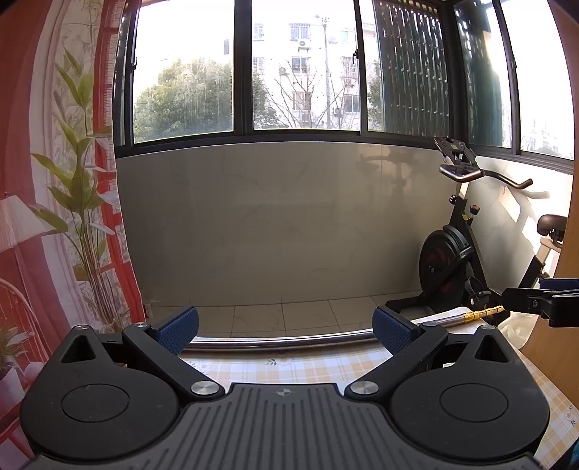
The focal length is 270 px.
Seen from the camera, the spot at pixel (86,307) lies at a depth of 0.68m.
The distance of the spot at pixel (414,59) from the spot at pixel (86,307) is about 2.29m.
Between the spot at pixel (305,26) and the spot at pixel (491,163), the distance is 1.39m.
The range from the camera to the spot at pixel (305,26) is 1.29m.
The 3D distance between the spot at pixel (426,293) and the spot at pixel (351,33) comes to 1.71m.
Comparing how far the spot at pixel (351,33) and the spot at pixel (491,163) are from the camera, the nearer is the spot at pixel (491,163).
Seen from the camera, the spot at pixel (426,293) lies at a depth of 1.44m.
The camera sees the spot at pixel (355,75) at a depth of 1.42m.
